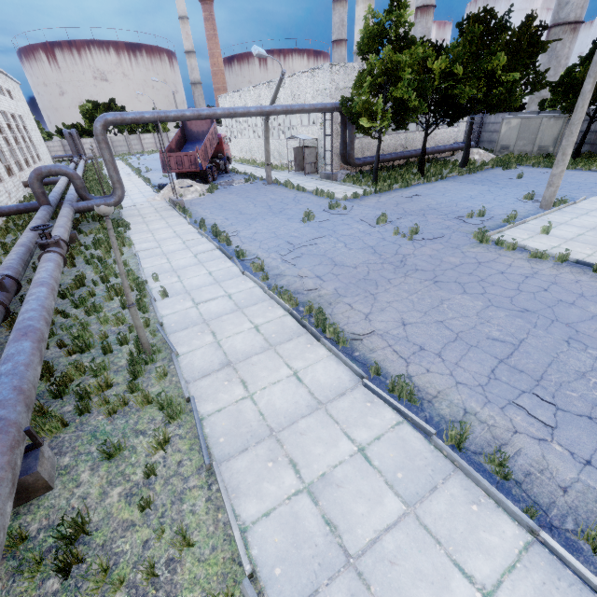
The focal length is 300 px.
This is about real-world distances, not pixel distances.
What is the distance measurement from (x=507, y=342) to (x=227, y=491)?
636 centimetres

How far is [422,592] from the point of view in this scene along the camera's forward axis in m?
3.26

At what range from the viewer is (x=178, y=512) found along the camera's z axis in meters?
4.08

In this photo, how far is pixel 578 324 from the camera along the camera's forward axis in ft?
22.9

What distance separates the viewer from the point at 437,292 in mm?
8578

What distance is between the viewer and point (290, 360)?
21.4ft

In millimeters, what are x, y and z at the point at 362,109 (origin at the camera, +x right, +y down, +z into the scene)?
(3870, -11440, 18078)

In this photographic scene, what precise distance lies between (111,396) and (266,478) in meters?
3.66

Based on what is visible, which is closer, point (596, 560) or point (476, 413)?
point (596, 560)

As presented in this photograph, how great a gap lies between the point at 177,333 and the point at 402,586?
6.48m

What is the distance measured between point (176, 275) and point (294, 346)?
594 centimetres

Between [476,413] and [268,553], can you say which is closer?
[268,553]

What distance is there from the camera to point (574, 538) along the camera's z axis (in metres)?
3.58

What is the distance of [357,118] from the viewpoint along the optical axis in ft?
65.5

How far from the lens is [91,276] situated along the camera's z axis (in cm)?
1099

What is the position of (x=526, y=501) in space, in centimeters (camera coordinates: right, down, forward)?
(302, 268, 395)

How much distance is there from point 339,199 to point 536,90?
33306mm

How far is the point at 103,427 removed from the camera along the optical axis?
17.5 feet

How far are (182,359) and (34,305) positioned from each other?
3535 millimetres

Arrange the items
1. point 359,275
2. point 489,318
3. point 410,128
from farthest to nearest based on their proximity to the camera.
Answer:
1. point 410,128
2. point 359,275
3. point 489,318

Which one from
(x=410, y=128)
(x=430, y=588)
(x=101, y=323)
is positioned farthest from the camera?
(x=410, y=128)

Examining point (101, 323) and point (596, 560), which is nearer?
point (596, 560)

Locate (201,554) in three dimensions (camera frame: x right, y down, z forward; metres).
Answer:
(-1.19, 3.15, 3.67)
